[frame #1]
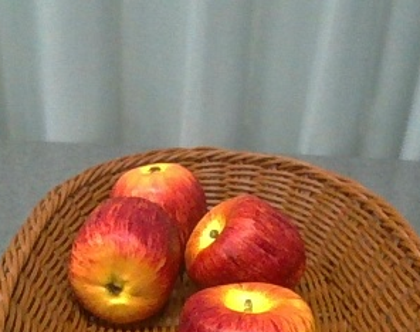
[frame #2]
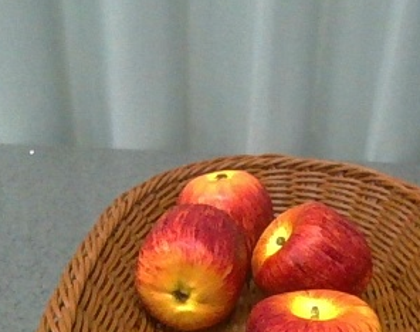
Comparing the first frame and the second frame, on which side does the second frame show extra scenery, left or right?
left
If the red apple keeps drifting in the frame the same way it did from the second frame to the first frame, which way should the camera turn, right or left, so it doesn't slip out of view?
left
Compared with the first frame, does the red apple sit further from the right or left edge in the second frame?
left
